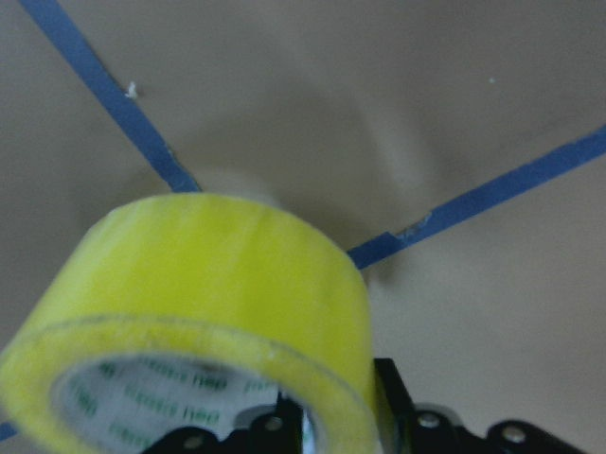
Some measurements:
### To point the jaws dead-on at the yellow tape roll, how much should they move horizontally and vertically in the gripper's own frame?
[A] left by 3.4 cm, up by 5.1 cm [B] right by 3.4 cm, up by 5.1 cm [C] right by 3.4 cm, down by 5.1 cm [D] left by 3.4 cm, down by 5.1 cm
[A] left by 3.4 cm, up by 5.1 cm

